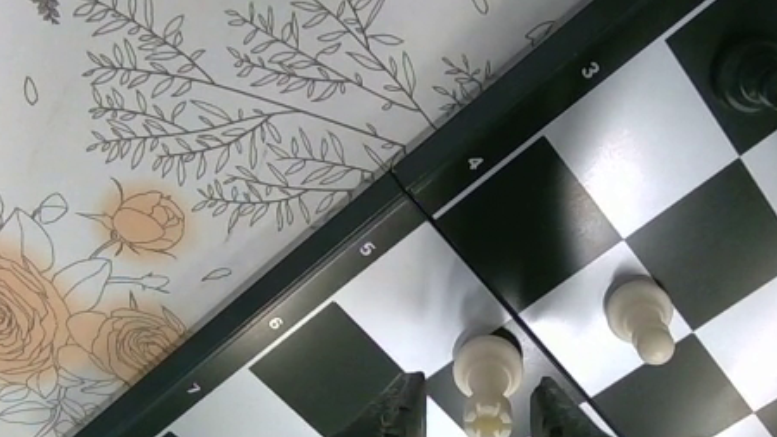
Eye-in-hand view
Suppose a half-photo thumbnail must exclude the part of the board near (603,168). Which half, left or right, should it show? left
Suppose the planner mirrors the frame horizontally. Which side, right or left, holds the board near (603,168)? left
